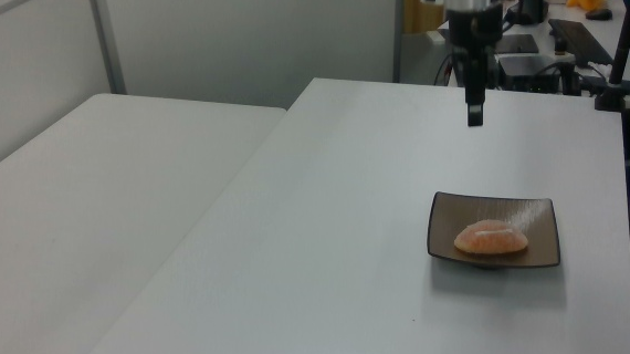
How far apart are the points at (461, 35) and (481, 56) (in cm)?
4.2
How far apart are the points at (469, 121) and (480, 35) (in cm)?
12.3
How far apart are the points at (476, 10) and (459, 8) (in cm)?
2.6
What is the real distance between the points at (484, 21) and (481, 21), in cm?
0.5
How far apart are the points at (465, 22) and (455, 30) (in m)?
0.020
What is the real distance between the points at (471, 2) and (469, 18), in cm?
2.4
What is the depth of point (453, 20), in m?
0.967
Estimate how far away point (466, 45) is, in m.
0.969
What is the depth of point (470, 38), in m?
0.962
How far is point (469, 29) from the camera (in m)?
0.956
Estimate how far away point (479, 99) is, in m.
0.972
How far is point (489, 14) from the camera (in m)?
0.945
